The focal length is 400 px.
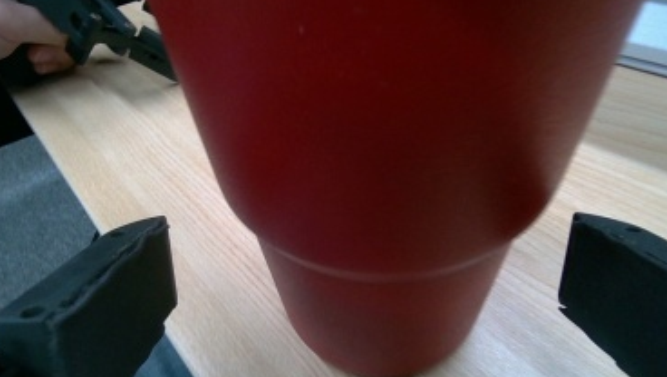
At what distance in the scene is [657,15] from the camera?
0.907 ft

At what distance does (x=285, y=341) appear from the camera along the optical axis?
13.9 centimetres

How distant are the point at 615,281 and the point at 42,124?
1.033ft

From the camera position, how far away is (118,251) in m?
0.071

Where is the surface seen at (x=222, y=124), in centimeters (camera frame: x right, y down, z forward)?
(-1.9, -1.1, 6.6)

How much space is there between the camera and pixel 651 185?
181 mm

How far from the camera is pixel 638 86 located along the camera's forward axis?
0.242m

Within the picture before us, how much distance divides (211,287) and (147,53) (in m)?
0.183

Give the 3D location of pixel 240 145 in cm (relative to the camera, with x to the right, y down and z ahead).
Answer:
(-1.6, -0.7, 6.6)

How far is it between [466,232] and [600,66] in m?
0.033

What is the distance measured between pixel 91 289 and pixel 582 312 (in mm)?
92

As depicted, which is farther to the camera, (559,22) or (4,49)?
(4,49)

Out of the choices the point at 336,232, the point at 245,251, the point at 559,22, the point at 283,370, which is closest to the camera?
the point at 559,22

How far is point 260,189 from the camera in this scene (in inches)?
2.81

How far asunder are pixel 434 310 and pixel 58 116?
0.281 meters

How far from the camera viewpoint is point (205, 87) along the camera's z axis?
6.2 cm

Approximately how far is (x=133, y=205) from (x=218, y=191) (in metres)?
0.043

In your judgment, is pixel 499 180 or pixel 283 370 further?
pixel 283 370

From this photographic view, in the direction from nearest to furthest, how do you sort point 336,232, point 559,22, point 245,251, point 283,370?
point 559,22 < point 336,232 < point 283,370 < point 245,251

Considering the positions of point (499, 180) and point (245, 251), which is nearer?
point (499, 180)

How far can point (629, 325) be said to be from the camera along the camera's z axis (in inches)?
2.80

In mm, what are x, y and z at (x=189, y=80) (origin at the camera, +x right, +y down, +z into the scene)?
(-24, -18, 65)

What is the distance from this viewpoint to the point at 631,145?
202 millimetres
